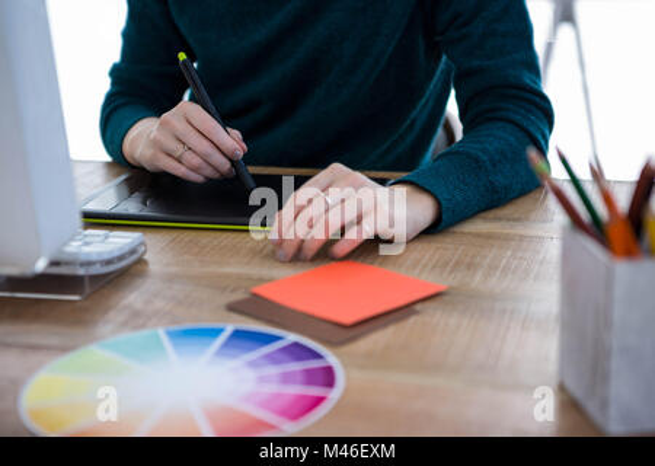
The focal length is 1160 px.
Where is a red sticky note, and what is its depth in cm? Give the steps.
Position in the image: (347, 291)
Endpoints: (253, 293), (446, 287)
Size in the image = sqrt((446 - 253)**2 + (293 - 287)**2) = 193 px
Real size ~ 14.5 cm
Depth = focal length * real size / size in the image = 1160 * 14.5 / 193 = 87.2 cm
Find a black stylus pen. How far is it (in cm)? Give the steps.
Position in the image: (213, 114)
Endpoints: (179, 53), (252, 190)
Size in the image = sqrt((252 - 179)**2 + (190 - 53)**2) = 155 px
Real size ~ 15.1 cm
Depth = focal length * real size / size in the image = 1160 * 15.1 / 155 = 113.0 cm
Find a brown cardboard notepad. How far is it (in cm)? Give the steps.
Position in the image: (313, 322)
Endpoints: (227, 307), (415, 313)
Size in the image = sqrt((415 - 227)**2 + (313 - 307)**2) = 188 px
Real size ~ 13.4 cm
Depth = focal length * real size / size in the image = 1160 * 13.4 / 188 = 82.7 cm
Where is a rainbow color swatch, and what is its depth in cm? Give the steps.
Position in the image: (185, 386)
Endpoints: (22, 395), (342, 374)
Size in the image = sqrt((342 - 22)**2 + (395 - 374)**2) = 321 px
Real size ~ 20.6 cm
Depth = focal length * real size / size in the image = 1160 * 20.6 / 321 = 74.4 cm
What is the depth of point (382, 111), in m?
1.392
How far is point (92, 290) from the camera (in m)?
0.896
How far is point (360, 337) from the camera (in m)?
0.809
